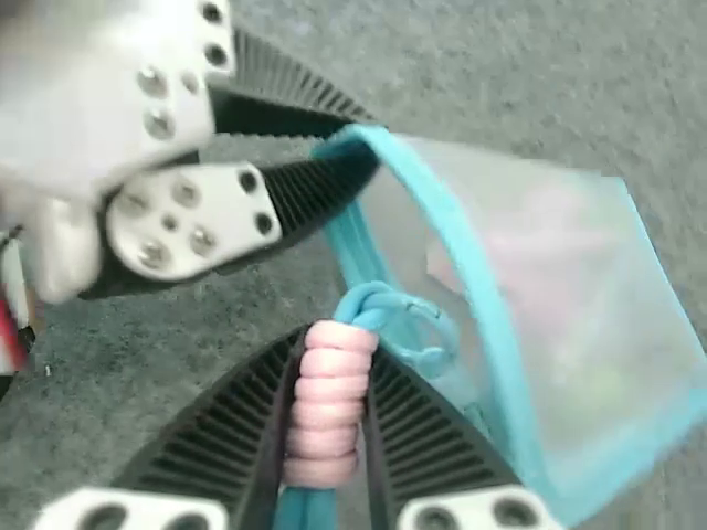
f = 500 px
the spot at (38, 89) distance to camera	8.3 cm
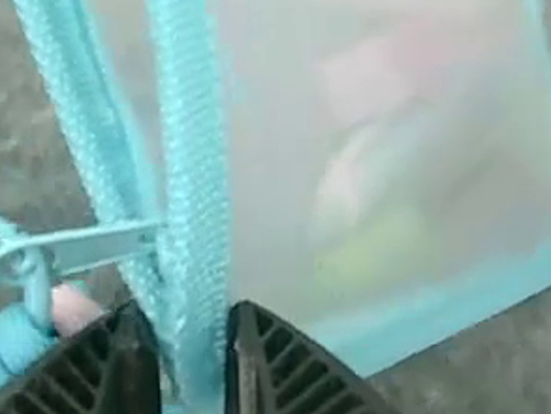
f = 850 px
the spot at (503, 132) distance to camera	28.4 cm
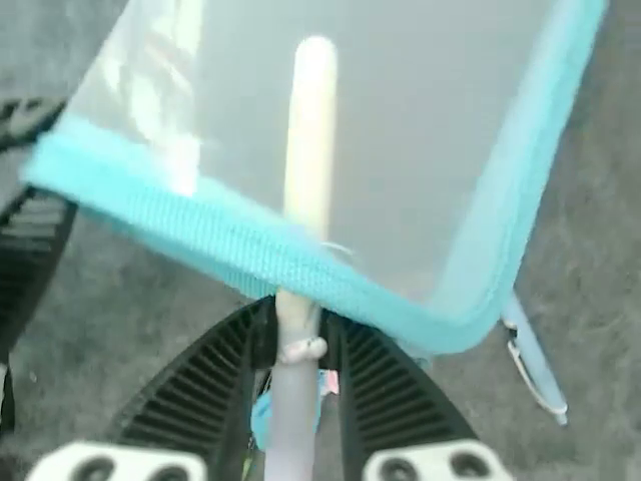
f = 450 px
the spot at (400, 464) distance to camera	7.7 cm
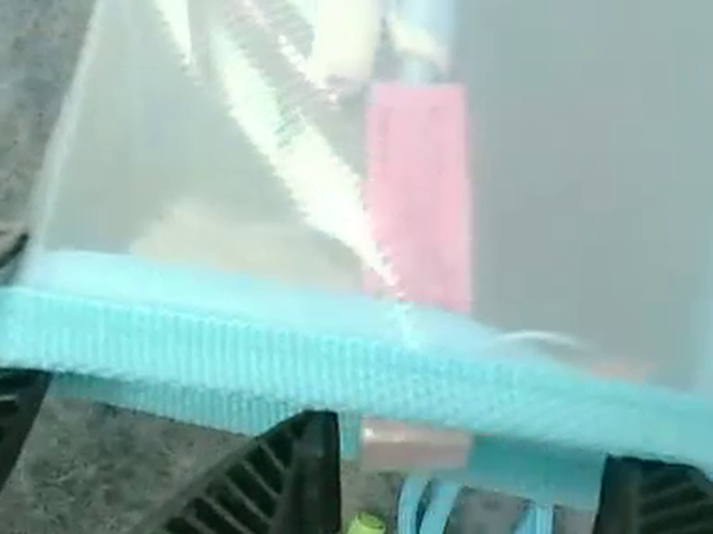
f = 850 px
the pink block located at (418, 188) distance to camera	16.3 cm
